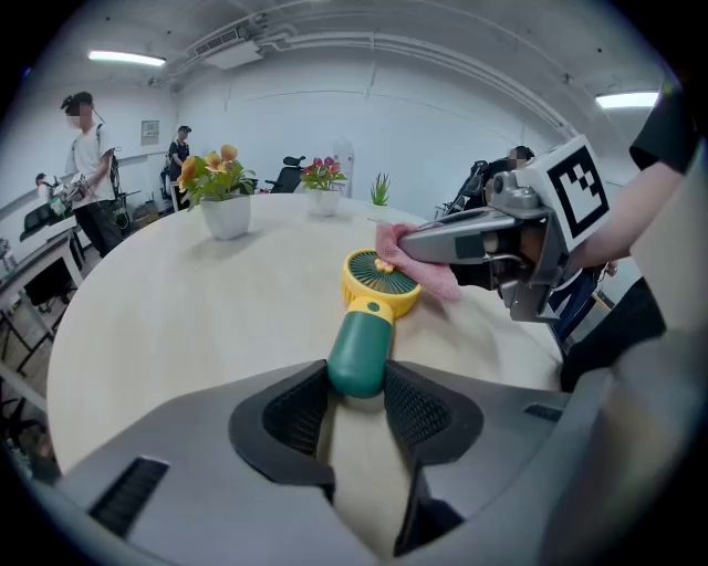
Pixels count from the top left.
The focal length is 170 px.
Checking the fan @ column 366, row 332 against the spot at column 388, row 177, the one with less depth is the fan @ column 366, row 332.
Measured point to point, the fan @ column 366, row 332 and the spot at column 388, row 177 are 2835 millimetres apart.
The spot at column 232, row 353 and the spot at column 212, row 300 sit about 74 millimetres from each other.
The distance between the lens and the spot at column 474, row 399 is 49 millimetres.
Weighing the spot at column 232, row 353 against the spot at column 436, row 163 for camera distance, the nearer is the spot at column 232, row 353.
